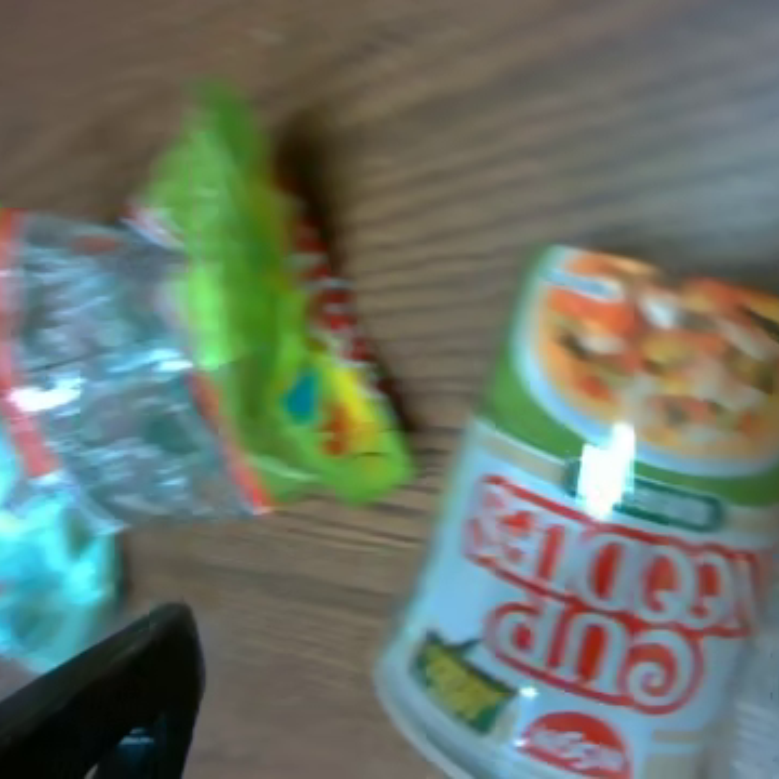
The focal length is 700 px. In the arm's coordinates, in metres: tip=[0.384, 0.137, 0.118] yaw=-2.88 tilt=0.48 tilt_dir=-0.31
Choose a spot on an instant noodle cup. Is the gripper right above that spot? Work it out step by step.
Instant noodle cup: pixel (565, 652)
Spot straight below the gripper: (582, 532)
Gap right in the picture ≈ -0.002 m
Gap up in the picture ≈ -0.023 m
Picture right, in the arm's axes = (cos(yaw), sin(yaw)) = (cos(-2.88), sin(-2.88)) = (-0.966, -0.259)
Picture up, in the arm's axes = (-sin(yaw), cos(yaw)) = (0.259, -0.966)
Move = gap right × picture right + gap up × picture up = -0.002 × (-0.966, -0.259) + (-0.023) × (0.259, -0.966) = (-0.004, 0.023) m
Target = tip + move = (0.384, 0.137) + (-0.004, 0.023) = (0.380, 0.160) m
Distance to move = √((-0.004)² + 0.023²) = 0.023 m
Lined up (within 0.02 m)? 0.023 ≥ 0.02, so no
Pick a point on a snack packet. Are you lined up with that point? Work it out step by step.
Snack packet: pixel (286, 345)
Spot straight below the gripper: (582, 532)
Gap right in the picture ≈ -0.113 m
Gap up in the picture ≈ 0.025 m
Picture right, in the arm's axes = (cos(yaw), sin(yaw)) = (cos(-2.88), sin(-2.88)) = (-0.966, -0.259)
Picture up, in the arm's axes = (-sin(yaw), cos(yaw)) = (0.259, -0.966)
Move = gap right × picture right + gap up × picture up = -0.113 × (-0.966, -0.259) + 0.025 × (0.259, -0.966) = (0.116, 0.005) m
Target = tip + move = (0.384, 0.137) + (0.116, 0.005) = (0.500, 0.142) m
Distance to move = √(0.116² + 0.005²) = 0.116 m
Lined up (within 0.02 m)? 0.116 ≥ 0.02, so no
